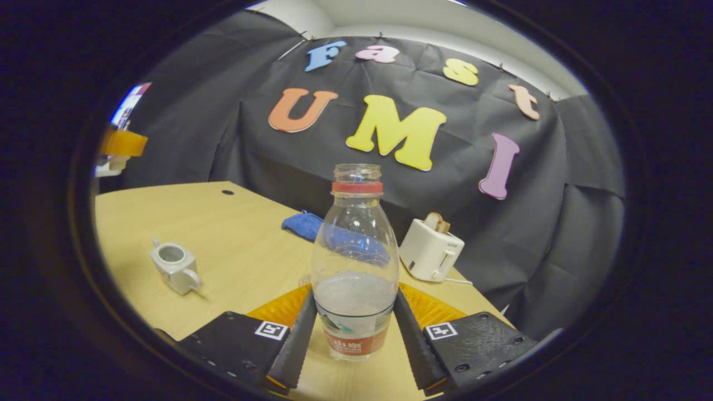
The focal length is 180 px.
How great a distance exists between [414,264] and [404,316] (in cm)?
44.2

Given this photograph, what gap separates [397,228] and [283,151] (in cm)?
63.7

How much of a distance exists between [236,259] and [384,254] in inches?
13.20

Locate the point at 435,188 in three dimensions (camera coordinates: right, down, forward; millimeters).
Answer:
(295, -71, 634)

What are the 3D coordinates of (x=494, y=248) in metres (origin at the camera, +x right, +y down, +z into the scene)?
(0.585, 0.211, 0.577)

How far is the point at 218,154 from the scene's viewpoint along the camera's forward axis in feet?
2.556

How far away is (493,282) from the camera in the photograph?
1.807 ft

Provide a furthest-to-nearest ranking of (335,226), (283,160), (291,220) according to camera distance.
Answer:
(283,160), (291,220), (335,226)

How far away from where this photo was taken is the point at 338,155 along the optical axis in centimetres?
70.8

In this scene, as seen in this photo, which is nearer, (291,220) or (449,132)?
(291,220)

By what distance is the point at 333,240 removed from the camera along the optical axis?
3.81 inches

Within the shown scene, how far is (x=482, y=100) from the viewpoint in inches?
21.77

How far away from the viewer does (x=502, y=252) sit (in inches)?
21.91

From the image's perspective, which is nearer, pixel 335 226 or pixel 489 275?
pixel 335 226

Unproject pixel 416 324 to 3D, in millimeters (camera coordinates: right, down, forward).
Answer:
(31, 73, 70)

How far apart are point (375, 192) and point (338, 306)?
0.267ft

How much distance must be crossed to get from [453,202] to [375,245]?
64.4 centimetres

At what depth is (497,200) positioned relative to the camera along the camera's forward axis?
56.5 cm

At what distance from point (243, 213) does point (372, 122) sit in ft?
2.127

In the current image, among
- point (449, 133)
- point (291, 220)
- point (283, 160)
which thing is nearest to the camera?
point (291, 220)

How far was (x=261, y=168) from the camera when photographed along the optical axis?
769mm

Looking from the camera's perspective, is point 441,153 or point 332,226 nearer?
point 332,226

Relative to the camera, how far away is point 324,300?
9.5 centimetres
